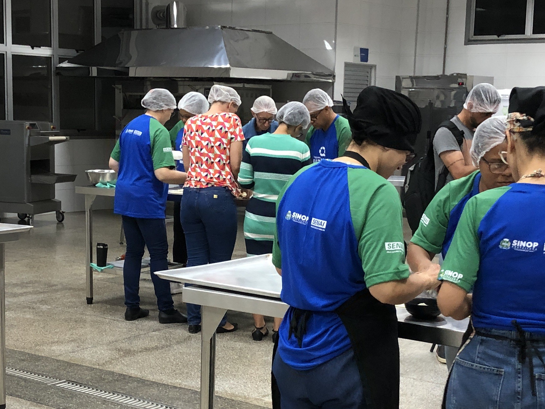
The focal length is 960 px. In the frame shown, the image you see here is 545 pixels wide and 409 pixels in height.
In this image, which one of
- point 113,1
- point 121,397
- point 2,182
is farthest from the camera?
point 113,1

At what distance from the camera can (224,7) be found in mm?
12954

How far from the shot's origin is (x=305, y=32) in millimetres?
12226

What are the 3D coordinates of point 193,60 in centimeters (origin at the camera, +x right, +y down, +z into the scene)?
(-89, -161, 1094)

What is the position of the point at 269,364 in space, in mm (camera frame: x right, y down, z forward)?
(-20, 910, 5392)

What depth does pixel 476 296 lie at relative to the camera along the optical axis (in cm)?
231

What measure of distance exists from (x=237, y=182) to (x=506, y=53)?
7.33 m

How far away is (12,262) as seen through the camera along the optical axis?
8655 mm

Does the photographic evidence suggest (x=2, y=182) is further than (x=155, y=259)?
Yes

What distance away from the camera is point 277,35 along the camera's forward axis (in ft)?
40.8

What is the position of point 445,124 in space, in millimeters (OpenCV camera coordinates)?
(990, -453, 5545)

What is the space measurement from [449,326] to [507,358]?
41 centimetres

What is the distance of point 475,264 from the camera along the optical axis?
2257mm

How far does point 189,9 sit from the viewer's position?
43.3ft

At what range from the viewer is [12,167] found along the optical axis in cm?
1082

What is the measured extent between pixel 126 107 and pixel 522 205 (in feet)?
36.3

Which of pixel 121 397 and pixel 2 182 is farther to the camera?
pixel 2 182

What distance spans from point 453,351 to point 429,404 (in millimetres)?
1486

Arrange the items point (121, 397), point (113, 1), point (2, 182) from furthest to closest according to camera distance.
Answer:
point (113, 1) > point (2, 182) > point (121, 397)

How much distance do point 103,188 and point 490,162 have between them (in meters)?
4.02

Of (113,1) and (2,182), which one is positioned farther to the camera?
(113,1)

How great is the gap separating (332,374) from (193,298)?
75cm

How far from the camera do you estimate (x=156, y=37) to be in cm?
1153
